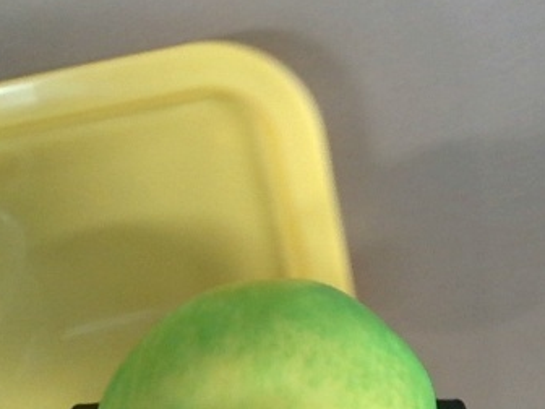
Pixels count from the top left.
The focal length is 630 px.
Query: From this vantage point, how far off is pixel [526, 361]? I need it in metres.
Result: 0.276 m.
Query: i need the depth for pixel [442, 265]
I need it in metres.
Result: 0.260 m.
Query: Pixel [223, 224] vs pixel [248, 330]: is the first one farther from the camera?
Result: Yes.
